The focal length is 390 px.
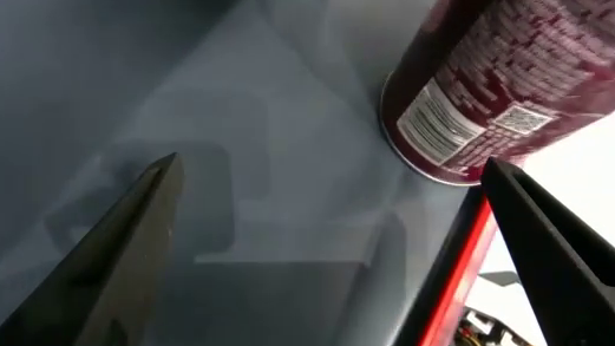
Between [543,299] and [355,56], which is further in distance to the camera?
[355,56]

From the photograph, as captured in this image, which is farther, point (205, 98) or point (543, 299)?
point (205, 98)

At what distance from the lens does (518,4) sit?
0.291 feet

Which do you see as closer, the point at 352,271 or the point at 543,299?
the point at 543,299

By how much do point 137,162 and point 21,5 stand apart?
0.321ft

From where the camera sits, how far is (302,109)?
0.174 m

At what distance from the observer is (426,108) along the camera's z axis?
0.136 meters

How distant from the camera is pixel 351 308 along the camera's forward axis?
14.5 centimetres

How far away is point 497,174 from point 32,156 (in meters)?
0.173

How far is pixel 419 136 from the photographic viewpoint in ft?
0.482

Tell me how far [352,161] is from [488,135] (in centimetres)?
5.8

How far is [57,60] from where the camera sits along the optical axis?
17.1 cm

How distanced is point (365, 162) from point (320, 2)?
0.088 meters

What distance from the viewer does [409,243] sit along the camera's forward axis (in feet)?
0.513

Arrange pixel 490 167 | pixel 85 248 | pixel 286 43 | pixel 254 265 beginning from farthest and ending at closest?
1. pixel 286 43
2. pixel 254 265
3. pixel 490 167
4. pixel 85 248

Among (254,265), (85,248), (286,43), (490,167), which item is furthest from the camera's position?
(286,43)

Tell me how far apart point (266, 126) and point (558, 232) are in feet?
0.375

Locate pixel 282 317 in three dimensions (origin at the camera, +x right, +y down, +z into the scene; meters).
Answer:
(-0.009, 0.054, 0.142)

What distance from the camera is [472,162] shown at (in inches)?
5.56

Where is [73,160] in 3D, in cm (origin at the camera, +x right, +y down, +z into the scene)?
(-9.5, -0.5, 15.6)

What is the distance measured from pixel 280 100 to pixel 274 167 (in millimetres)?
32

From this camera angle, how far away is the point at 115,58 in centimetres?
17.4

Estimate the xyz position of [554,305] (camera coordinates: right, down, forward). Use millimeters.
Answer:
(58, 31, 89)
